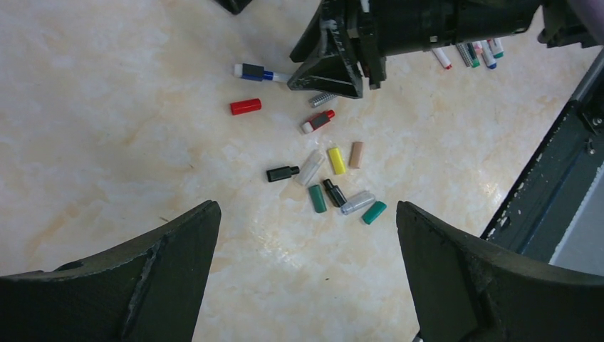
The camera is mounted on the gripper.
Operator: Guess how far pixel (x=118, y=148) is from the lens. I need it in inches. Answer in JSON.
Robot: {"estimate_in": 11.0}
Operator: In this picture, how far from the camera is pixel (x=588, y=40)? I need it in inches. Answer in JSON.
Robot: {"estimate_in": 8.1}
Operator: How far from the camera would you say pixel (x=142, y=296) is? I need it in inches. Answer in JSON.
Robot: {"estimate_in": 3.1}
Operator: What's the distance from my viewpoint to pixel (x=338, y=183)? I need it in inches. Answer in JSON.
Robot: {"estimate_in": 14.0}
